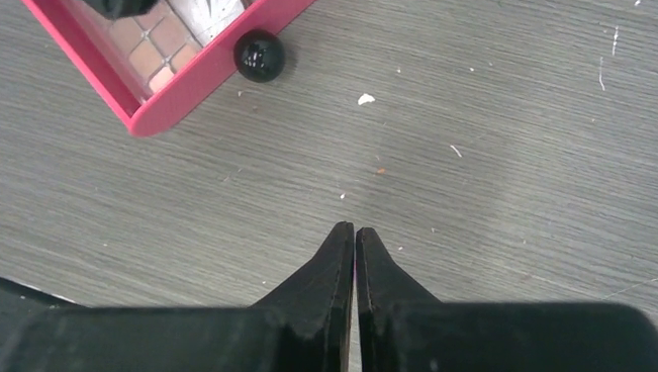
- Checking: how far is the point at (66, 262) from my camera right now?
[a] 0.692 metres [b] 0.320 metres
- [b] 0.320 metres
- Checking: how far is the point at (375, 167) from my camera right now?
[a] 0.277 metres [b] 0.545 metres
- [a] 0.277 metres
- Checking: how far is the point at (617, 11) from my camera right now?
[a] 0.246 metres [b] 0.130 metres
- [a] 0.246 metres
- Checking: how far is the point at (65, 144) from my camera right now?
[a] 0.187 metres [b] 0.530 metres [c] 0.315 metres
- [c] 0.315 metres
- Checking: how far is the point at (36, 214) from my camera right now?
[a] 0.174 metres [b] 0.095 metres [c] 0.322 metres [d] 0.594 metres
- [c] 0.322 metres
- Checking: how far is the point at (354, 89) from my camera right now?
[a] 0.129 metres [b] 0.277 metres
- [b] 0.277 metres
